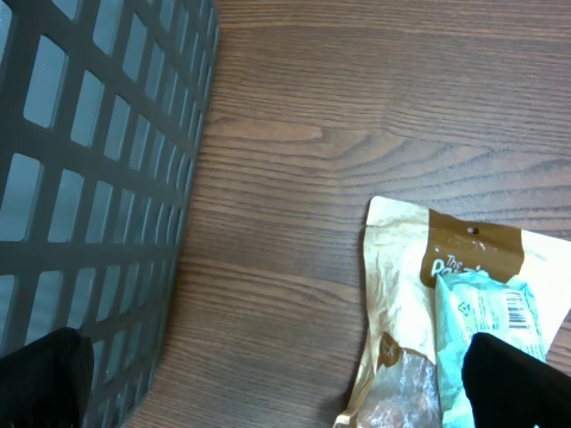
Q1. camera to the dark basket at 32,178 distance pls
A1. Approximately 112 millimetres

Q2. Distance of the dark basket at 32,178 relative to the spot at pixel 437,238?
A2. Approximately 251 millimetres

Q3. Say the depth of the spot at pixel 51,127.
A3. Approximately 117 millimetres

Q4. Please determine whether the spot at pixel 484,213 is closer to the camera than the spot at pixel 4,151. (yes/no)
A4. No

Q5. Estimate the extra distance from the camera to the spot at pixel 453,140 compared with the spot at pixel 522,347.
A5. Approximately 56 millimetres

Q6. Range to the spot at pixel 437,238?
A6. Approximately 280 millimetres

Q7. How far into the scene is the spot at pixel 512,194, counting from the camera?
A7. Approximately 298 millimetres

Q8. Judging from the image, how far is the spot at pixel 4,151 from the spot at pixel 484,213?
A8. Approximately 302 millimetres

